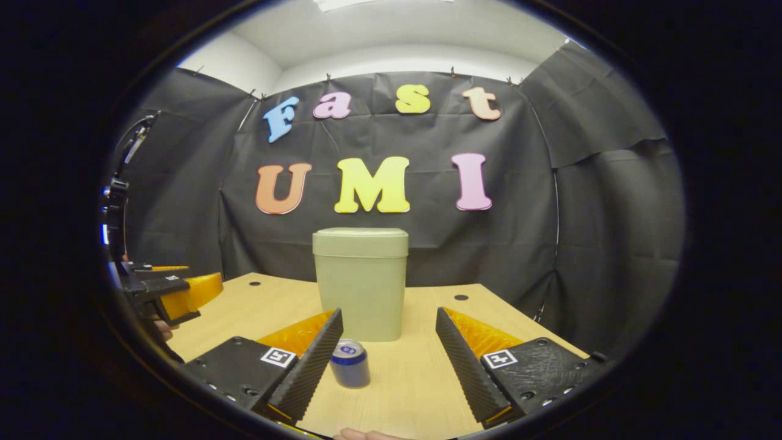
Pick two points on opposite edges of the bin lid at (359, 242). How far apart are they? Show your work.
Actual size ≈ 19.3 cm
Endpoints: (312, 241), (407, 243)
Apparent size = √((407 − 312)² + (243 − 241)²) = 95 px
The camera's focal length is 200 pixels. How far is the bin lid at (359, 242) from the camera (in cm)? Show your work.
Distance = focal length × actual size / apparent size = 200 × 19.3 / 95 = 40.6 cm
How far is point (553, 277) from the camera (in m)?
0.708
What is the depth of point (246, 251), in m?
0.846
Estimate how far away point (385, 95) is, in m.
0.891
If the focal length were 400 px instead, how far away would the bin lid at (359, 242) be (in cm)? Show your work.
Distance = focal length × actual size / apparent size = 400 × 19.3 / 95 = 81.3 cm
